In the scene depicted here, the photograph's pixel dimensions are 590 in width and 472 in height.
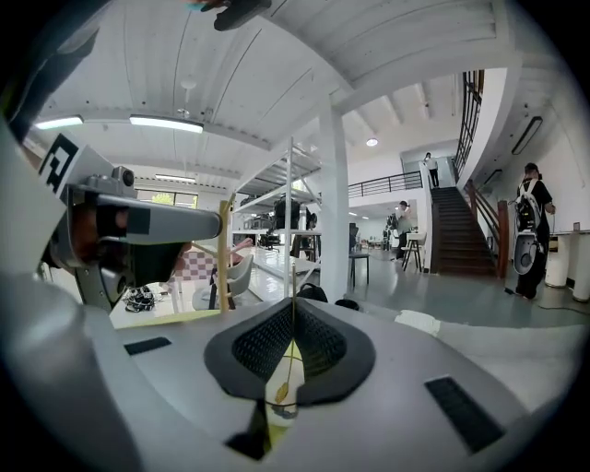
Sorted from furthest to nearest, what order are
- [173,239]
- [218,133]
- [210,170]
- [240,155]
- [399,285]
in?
[210,170] > [240,155] > [218,133] > [399,285] > [173,239]

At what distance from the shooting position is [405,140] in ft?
14.345

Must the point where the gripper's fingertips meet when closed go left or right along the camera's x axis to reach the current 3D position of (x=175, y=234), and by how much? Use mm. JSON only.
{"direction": "left", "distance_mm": 82}

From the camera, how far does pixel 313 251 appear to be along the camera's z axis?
2772mm

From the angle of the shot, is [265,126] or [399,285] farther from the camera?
[265,126]

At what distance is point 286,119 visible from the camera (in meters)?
1.948

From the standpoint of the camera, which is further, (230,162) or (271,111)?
(230,162)

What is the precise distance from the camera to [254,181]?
2.139 meters

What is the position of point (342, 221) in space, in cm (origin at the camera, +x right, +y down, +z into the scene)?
(49.7, -12.2, 142.7)

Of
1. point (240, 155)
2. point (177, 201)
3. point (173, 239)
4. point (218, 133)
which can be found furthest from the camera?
point (177, 201)

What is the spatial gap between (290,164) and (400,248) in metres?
3.357

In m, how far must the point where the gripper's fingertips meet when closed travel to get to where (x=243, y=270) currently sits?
1.206

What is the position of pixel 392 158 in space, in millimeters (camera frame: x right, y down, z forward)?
(4487, -3482, 5254)

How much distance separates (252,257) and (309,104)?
2.223 metres

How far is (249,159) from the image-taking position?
3.243 meters

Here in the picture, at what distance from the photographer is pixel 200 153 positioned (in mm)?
2715

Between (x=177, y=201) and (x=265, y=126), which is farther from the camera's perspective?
(x=177, y=201)

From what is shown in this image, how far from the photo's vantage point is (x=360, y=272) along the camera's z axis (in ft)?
8.073

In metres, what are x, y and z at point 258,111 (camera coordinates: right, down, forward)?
(-0.571, -1.903, 1.729)

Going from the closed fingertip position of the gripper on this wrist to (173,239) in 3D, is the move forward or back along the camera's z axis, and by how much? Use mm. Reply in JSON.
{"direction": "back", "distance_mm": 22}

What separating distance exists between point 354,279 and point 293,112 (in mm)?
2646

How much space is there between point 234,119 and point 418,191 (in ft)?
20.602

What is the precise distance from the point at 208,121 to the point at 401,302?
3.828 m

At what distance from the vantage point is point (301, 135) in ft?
6.771

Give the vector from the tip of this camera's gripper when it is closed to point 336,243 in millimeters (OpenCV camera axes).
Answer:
(428, 54, 1269)

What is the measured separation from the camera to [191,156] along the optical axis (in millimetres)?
2753

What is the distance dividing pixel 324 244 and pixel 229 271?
3.361ft
